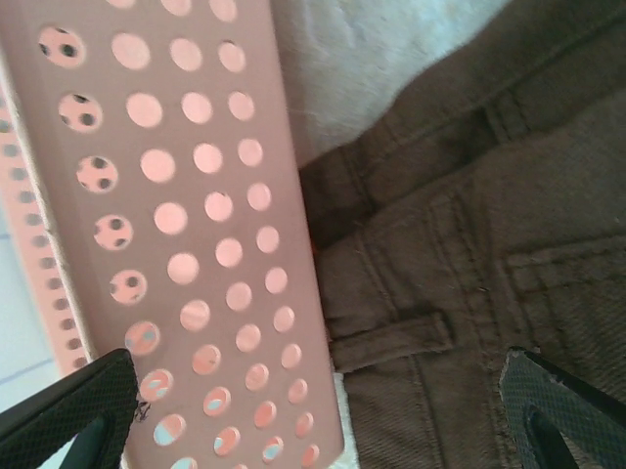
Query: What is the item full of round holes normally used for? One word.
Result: Storage
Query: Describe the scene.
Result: A pink plastic basket with rows of round holes stands at a tilt on the left. On the right lies a dark brown garment with visible seams and belt loops, on a pale surface. Two dark gripper fingers reach in from the bottom corners.
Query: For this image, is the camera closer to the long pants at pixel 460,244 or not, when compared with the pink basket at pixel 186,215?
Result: no
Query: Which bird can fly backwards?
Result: The hummingbird
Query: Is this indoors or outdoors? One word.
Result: Indoors
